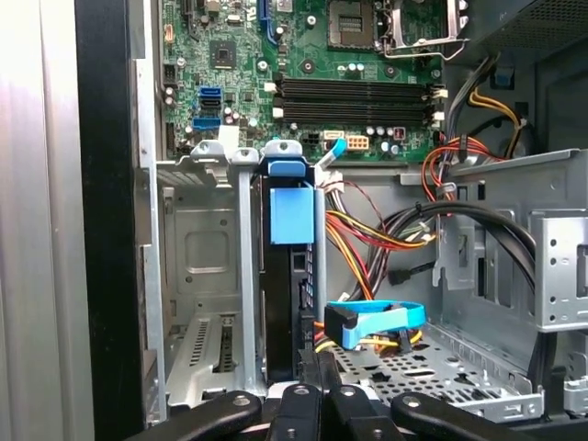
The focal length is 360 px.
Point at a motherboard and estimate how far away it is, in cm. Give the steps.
Pixel: (258, 71)
Endpoints: (163, 81), (440, 81)
Span in the image = 440 - 163 = 277 px
Real span ~ 24.2 cm
Depth = focal length * real span / span in the image = 360 * 24.2 / 277 = 31.5 cm
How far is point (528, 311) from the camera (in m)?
0.238
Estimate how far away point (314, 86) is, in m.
0.307
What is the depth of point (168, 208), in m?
0.310
